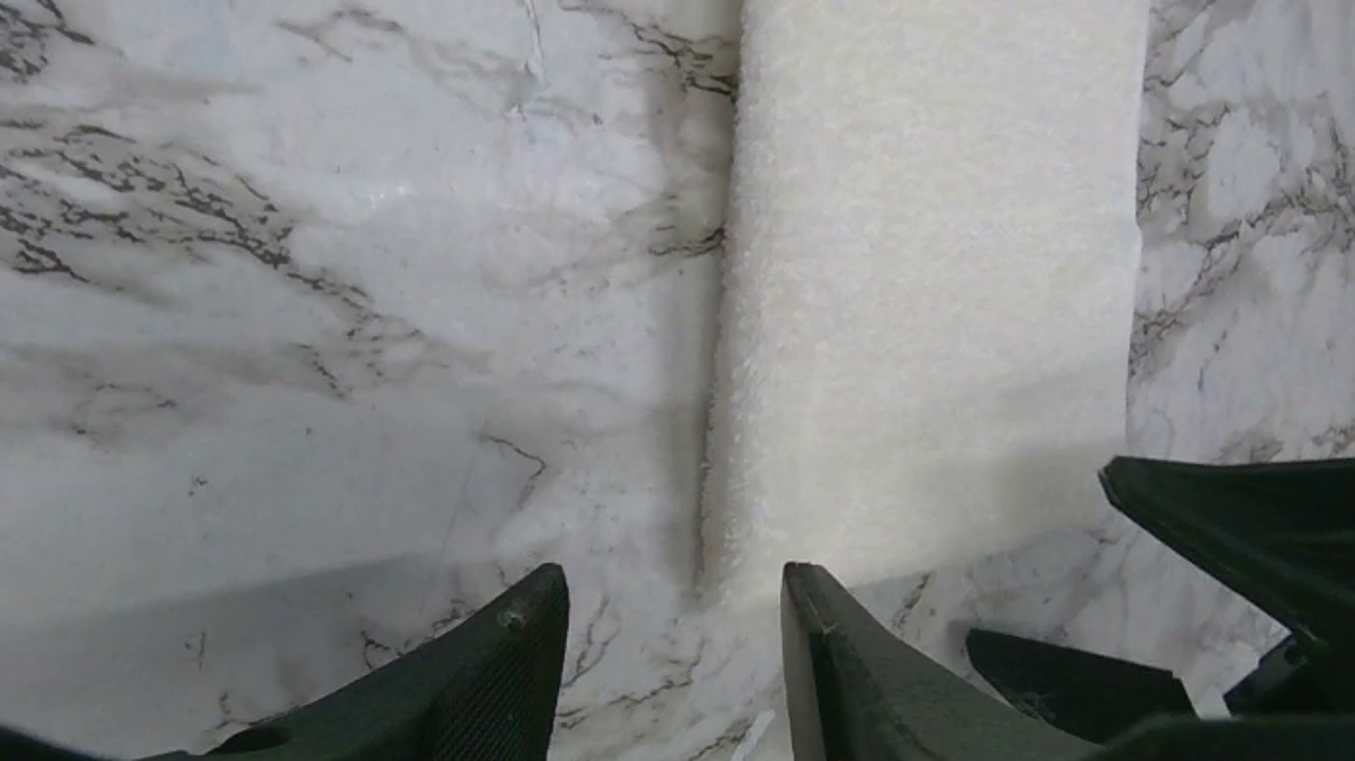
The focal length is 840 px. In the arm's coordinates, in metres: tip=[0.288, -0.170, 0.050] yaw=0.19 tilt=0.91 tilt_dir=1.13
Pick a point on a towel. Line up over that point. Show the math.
Towel: pixel (915, 422)
Going straight down, the gripper lands at: (566, 535)
Gap right in the picture ≈ 0.096 m
Gap up in the picture ≈ 0.019 m
Picture right, in the arm's axes = (cos(yaw), sin(yaw)) = (cos(0.19), sin(0.19)) = (0.982, 0.189)
Picture up, in the arm's axes = (-sin(yaw), cos(yaw)) = (-0.189, 0.982)
Move = gap right * picture right + gap up * picture up = 0.096 * (0.982, 0.189) + 0.019 * (-0.189, 0.982) = (0.091, 0.037) m
New position = tip + move = (0.288, -0.170) + (0.091, 0.037) = (0.379, -0.133) m
Distance to move = sqrt(0.091^2 + 0.037^2) = 0.098 m
Lined up already (within 0.02 m)? 0.098 >= 0.02, so no
